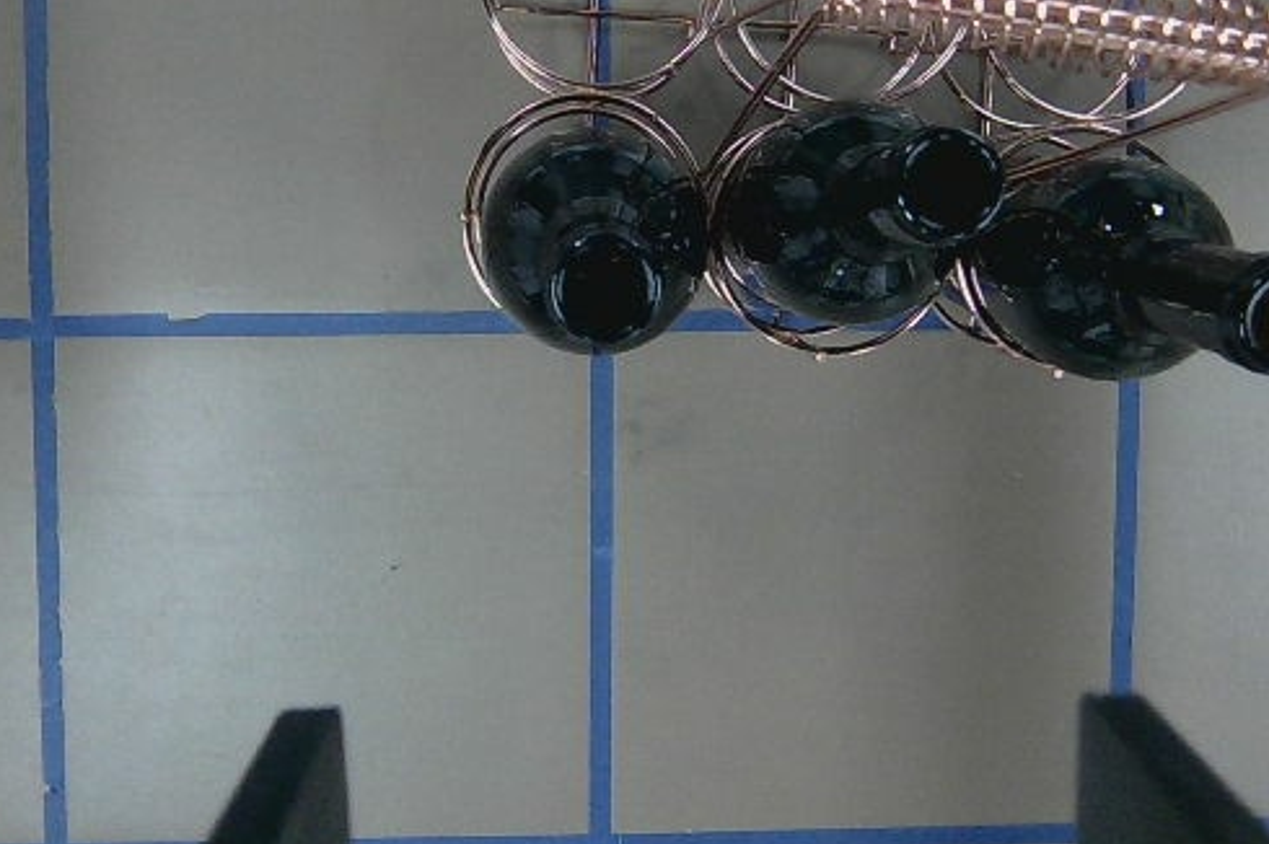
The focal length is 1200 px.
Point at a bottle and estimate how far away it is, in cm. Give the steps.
Position in the image: (1112, 273)
Opposite edges: (1096, 376), (1211, 203)
Apparent size = √((1211 - 1096)² + (376 - 203)²) = 208 px
Physical size ≈ 6.1 cm
Distance from the camera = focal length · physical size / apparent size = 1200 · 6.1 / 208 = 35.2 cm
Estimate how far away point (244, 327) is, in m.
0.52
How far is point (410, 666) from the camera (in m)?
0.53
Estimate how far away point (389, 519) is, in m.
0.53
